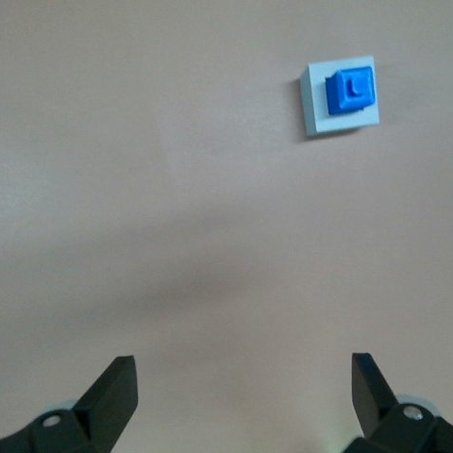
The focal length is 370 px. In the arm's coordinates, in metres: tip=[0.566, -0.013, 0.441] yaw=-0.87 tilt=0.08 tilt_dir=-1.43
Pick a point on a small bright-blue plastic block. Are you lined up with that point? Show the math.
Small bright-blue plastic block: at (351, 91)
Spot straight below the gripper: (247, 214)
Offset right in the picture ≈ 0.136 m
Offset up in the picture ≈ 0.168 m
Picture right, in the arm's axes = (cos(yaw), sin(yaw)) = (cos(-0.87), sin(-0.87)) = (0.645, -0.764)
Picture up, in the arm's axes = (-sin(yaw), cos(yaw)) = (0.764, 0.645)
Move = offset right · picture right + offset up · picture up = 0.136 · (0.645, -0.764) + 0.168 · (0.764, 0.645) = (0.216, 0.004) m
Target = tip + move = (0.566, -0.013) + (0.216, 0.004) = (0.782, -0.009) m
Length of the move = √(0.216² + 0.004²) = 0.216 m
Lined up (within 0.02 m)? 0.216 ≥ 0.02, so no
